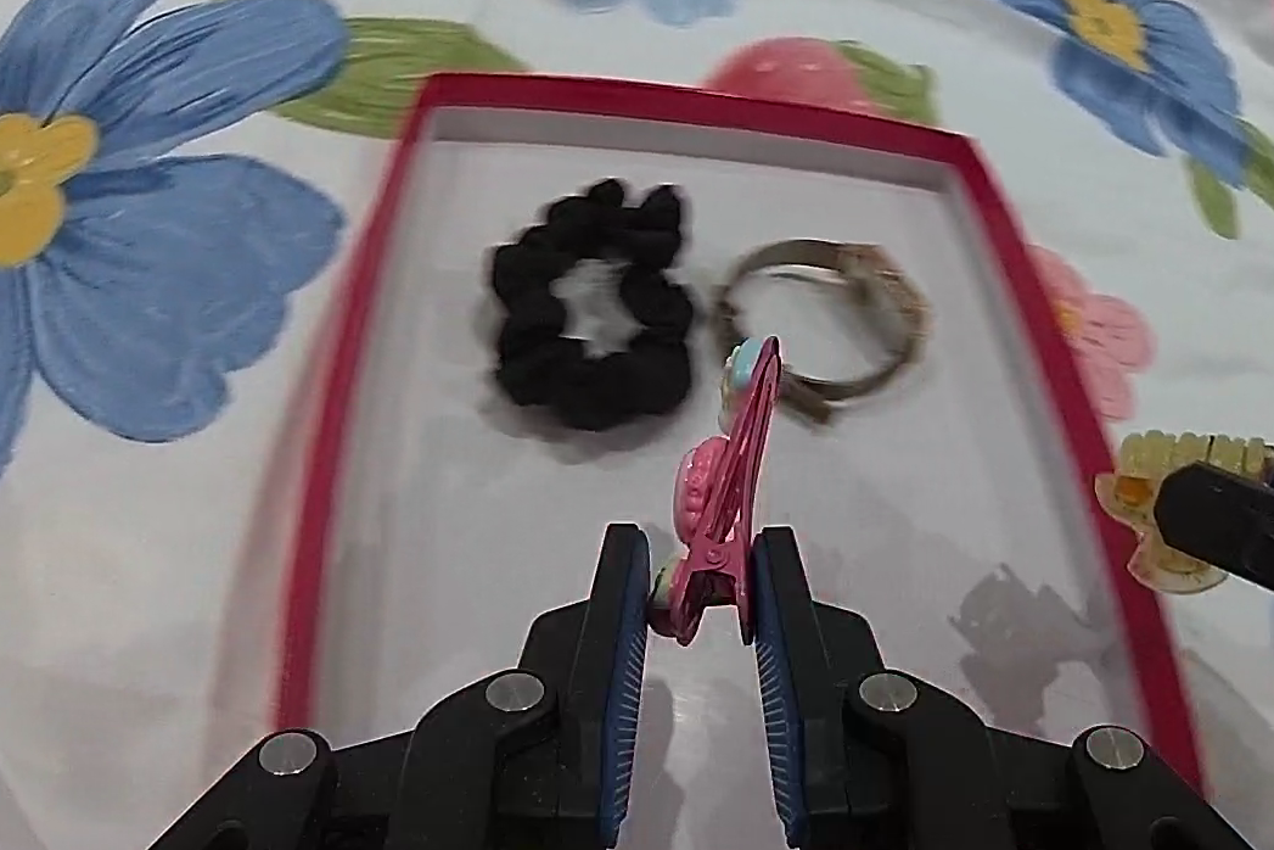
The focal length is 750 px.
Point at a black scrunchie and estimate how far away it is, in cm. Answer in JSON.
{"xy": [538, 368], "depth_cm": 18.6}
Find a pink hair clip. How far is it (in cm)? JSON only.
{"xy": [714, 501], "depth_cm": 12.0}
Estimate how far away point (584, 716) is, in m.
0.08
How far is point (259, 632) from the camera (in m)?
0.14
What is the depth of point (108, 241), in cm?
17.9
